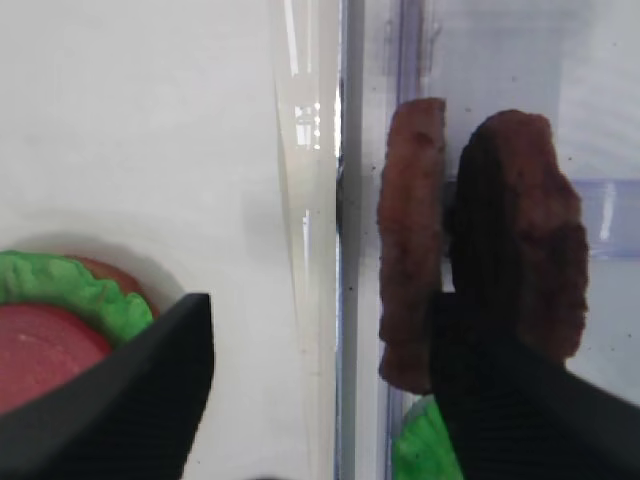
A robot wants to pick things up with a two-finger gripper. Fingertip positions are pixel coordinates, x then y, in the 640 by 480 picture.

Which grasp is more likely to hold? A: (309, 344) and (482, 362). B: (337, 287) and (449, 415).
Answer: A

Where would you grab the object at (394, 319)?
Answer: [[375, 367], [432, 89]]

